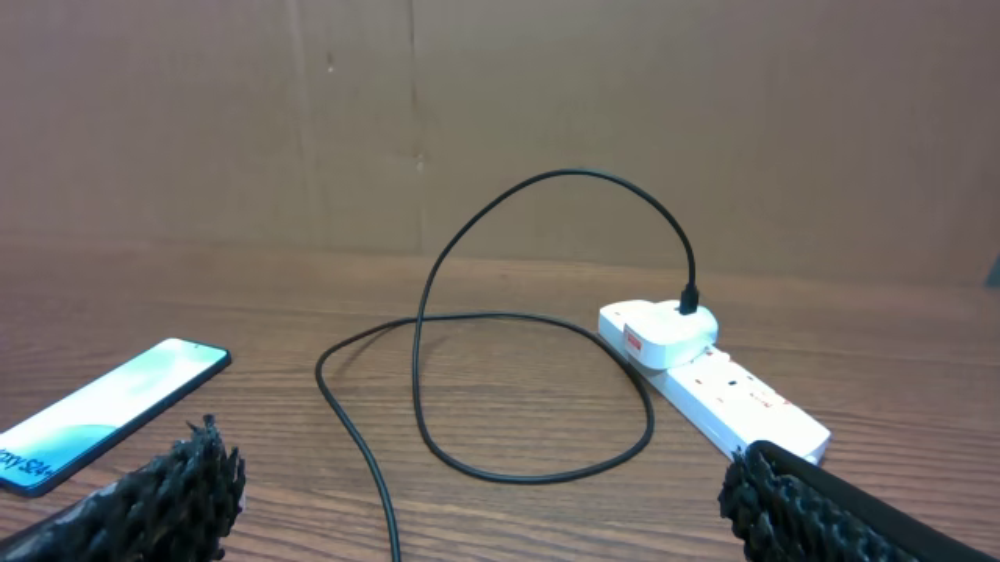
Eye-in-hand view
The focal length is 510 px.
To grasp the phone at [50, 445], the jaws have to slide left.
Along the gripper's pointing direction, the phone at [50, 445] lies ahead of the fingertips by 18.5 cm.
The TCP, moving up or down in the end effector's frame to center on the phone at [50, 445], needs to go 17.0 cm down.
